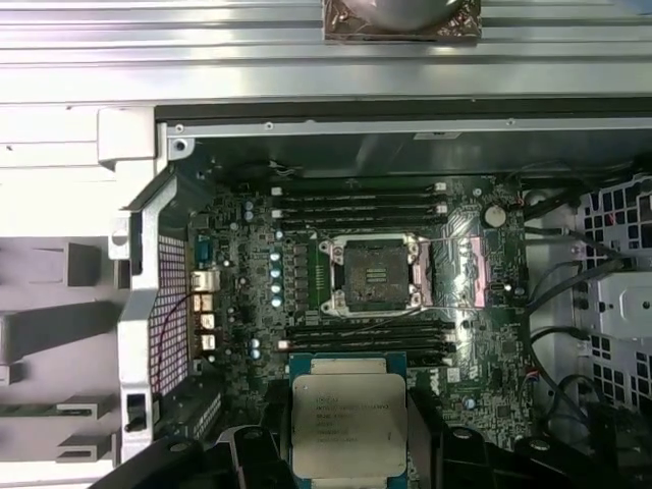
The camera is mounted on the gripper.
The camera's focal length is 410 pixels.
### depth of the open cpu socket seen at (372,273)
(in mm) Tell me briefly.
Estimated at 371 millimeters.

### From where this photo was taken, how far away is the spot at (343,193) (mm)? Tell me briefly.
Close to 375 millimeters.

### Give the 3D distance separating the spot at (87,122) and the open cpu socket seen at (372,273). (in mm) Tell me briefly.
It comes to 314 millimeters.

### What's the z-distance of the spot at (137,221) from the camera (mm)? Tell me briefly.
Somewhere near 236 millimeters.

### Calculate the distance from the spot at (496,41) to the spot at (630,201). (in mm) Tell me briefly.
Estimated: 207 millimeters.

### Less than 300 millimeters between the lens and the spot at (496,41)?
nope

